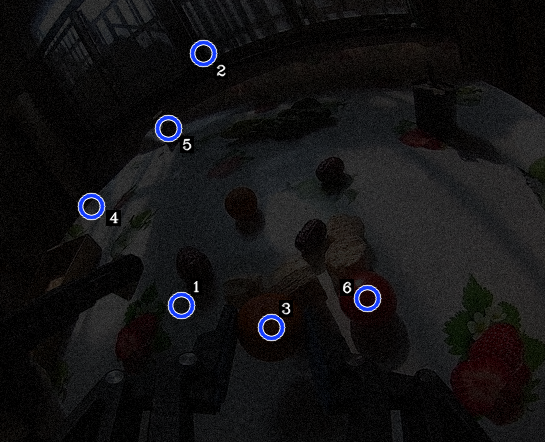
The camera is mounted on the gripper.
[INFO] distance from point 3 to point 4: 23in
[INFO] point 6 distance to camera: 5in
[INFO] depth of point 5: 24in
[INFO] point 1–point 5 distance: 22in
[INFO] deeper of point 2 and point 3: point 2
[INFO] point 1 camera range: 7in
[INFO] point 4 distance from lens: 19in
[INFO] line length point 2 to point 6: 60in
